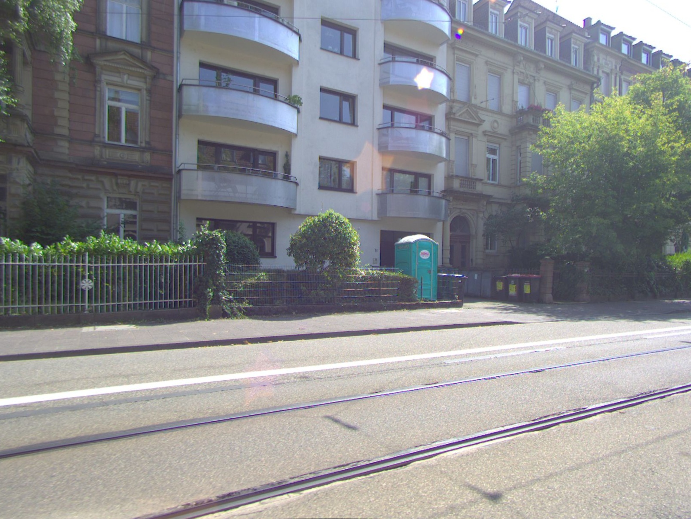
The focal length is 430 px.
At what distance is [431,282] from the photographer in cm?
1498

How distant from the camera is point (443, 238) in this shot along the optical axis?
2197cm

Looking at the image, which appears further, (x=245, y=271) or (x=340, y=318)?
(x=245, y=271)

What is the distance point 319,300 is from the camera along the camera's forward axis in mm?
12202

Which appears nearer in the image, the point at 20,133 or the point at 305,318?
the point at 305,318

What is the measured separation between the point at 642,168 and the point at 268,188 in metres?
16.1

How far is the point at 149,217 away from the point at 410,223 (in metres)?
11.8

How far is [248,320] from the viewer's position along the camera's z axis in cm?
977

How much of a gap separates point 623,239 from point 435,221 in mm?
8415

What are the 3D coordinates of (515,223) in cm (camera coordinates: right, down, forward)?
(821, -167, 2082)

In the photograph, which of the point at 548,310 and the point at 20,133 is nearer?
the point at 20,133

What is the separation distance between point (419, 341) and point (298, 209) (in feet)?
35.1

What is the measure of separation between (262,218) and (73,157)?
22.2 ft

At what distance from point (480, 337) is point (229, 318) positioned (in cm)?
552

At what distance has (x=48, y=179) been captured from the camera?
12746 mm

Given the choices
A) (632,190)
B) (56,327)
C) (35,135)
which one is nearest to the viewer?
(56,327)

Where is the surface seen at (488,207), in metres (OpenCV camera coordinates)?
(7.08, -2.48, 21.36)

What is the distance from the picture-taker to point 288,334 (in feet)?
28.5

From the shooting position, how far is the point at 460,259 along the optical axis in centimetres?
2413

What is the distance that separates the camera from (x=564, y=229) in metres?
19.6

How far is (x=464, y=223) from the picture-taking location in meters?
23.8

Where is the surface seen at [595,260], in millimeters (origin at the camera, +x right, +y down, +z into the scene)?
(11579, 36, 20070)

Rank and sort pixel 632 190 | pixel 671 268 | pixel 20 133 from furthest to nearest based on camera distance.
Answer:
pixel 671 268 > pixel 632 190 > pixel 20 133
